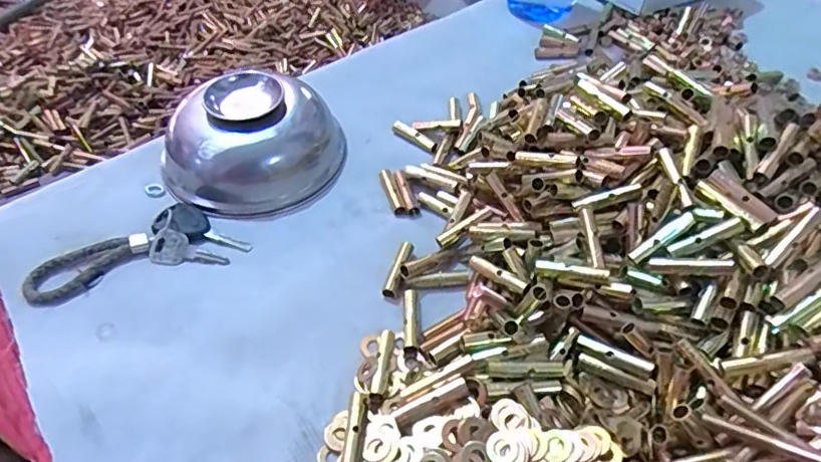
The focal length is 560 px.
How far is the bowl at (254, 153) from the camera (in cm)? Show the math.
Endpoints: (164, 144), (347, 144)
Actual span ≈ 14.4 cm
Span in pixels = 347 - 164 = 183 px
Depth = focal length × actual span / span in pixels = 560 × 14.4 / 183 = 44.1 cm
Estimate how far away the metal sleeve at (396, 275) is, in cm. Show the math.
Endpoints: (407, 241), (387, 298)
Actual span ≈ 4.0 cm
Span in pixels = √((407 - 387)² + (298 - 241)²) = 60 px
Depth = focal length × actual span / span in pixels = 560 × 4.0 / 60 = 37.3 cm
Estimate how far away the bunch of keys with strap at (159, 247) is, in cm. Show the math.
Endpoints: (23, 296), (249, 243)
Actual span ≈ 16.1 cm
Span in pixels = √((249 - 23)² + (296 - 243)²) = 232 px
Depth = focal length × actual span / span in pixels = 560 × 16.1 / 232 = 38.9 cm
